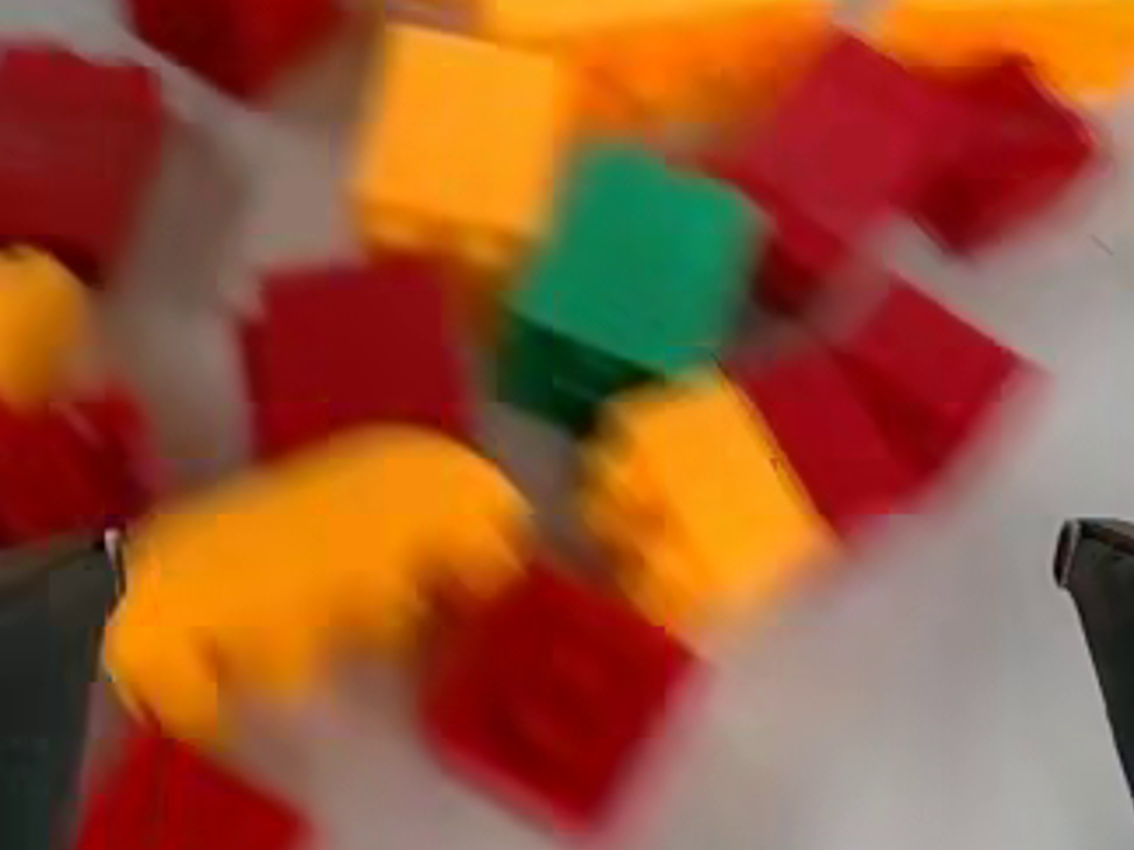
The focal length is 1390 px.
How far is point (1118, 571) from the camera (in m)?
0.097
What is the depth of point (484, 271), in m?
0.210
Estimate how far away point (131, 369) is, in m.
0.214
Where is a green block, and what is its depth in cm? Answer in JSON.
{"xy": [628, 299], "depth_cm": 20.1}
